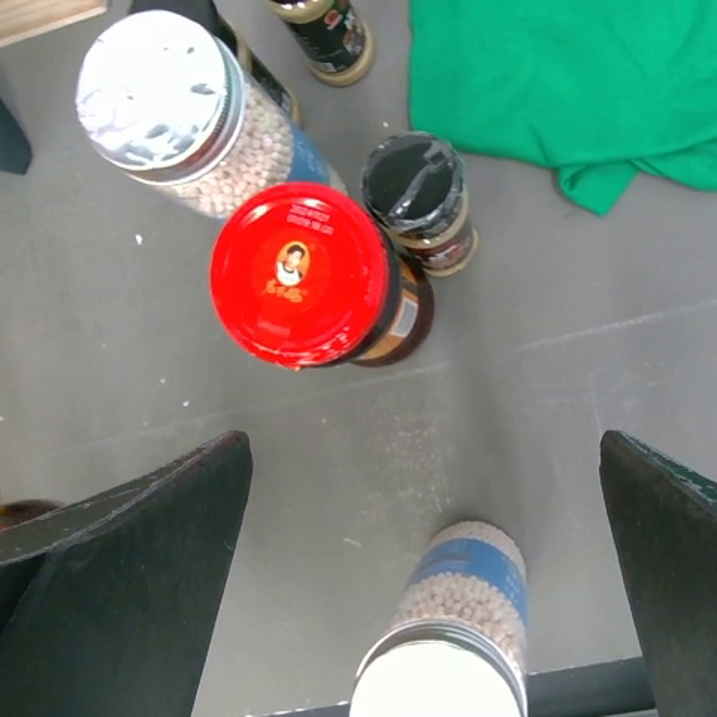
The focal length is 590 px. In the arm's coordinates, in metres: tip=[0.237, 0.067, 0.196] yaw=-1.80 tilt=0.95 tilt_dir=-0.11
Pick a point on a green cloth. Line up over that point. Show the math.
Green cloth: pixel (699, 93)
Where the gripper would land: (481, 420)
Error right in the image ≈ 0.114 m
Error up in the image ≈ 0.171 m
Image right, in the arm's axes = (cos(yaw), sin(yaw)) = (cos(-1.80), sin(-1.80)) = (-0.227, -0.974)
Image up, in the arm's axes = (-sin(yaw), cos(yaw)) = (0.974, -0.227)
Move = error right × image right + error up × image up = 0.114 × (-0.227, -0.974) + 0.171 × (0.974, -0.227) = (0.141, -0.150) m
Goal = tip + move = (0.237, 0.067) + (0.141, -0.150) = (0.378, -0.083) m
Distance to move = √(0.141² + (-0.150)²) = 0.206 m
Lined up to begin with (within 0.02 m)? 0.206 ≥ 0.02, so no
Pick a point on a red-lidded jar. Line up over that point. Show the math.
Red-lidded jar: pixel (311, 287)
Where the gripper would land: (481, 420)
Error right in the image ≈ -0.049 m
Error up in the image ≈ 0.049 m
Image right, in the arm's axes = (cos(yaw), sin(yaw)) = (cos(-1.80), sin(-1.80)) = (-0.227, -0.974)
Image up, in the arm's axes = (-sin(yaw), cos(yaw)) = (0.974, -0.227)
Move = error right × image right + error up × image up = -0.049 × (-0.227, -0.974) + 0.049 × (0.974, -0.227) = (0.059, 0.037) m
Goal = tip + move = (0.237, 0.067) + (0.059, 0.037) = (0.296, 0.104) m
Distance to move = √(0.059² + 0.037²) = 0.070 m
Lined up to begin with (within 0.02 m)? 0.070 ≥ 0.02, so no
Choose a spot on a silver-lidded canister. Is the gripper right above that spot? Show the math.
Silver-lidded canister: pixel (172, 111)
Where the gripper would land: (481, 420)
Error right in the image ≈ -0.094 m
Error up in the image ≈ 0.107 m
Image right, in the arm's axes = (cos(yaw), sin(yaw)) = (cos(-1.80), sin(-1.80)) = (-0.227, -0.974)
Image up, in the arm's axes = (-sin(yaw), cos(yaw)) = (0.974, -0.227)
Move = error right × image right + error up × image up = -0.094 × (-0.227, -0.974) + 0.107 × (0.974, -0.227) = (0.126, 0.067) m
Goal = tip + move = (0.237, 0.067) + (0.126, 0.067) = (0.363, 0.134) m
Distance to move = √(0.126² + 0.067²) = 0.143 m
Lined up (within 0.02 m)? 0.143 ≥ 0.02, so no
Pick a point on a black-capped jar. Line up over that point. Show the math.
Black-capped jar: pixel (414, 182)
Where the gripper would land: (481, 420)
Error right in the image ≈ -0.018 m
Error up in the image ≈ 0.095 m
Image right, in the arm's axes = (cos(yaw), sin(yaw)) = (cos(-1.80), sin(-1.80)) = (-0.227, -0.974)
Image up, in the arm's axes = (-sin(yaw), cos(yaw)) = (0.974, -0.227)
Move = error right × image right + error up × image up = -0.018 × (-0.227, -0.974) + 0.095 × (0.974, -0.227) = (0.097, -0.004) m
Goal = tip + move = (0.237, 0.067) + (0.097, -0.004) = (0.334, 0.063) m
Distance to move = √(0.097² + (-0.004)²) = 0.097 m
Lined up to begin with (within 0.02 m)? 0.097 ≥ 0.02, so no
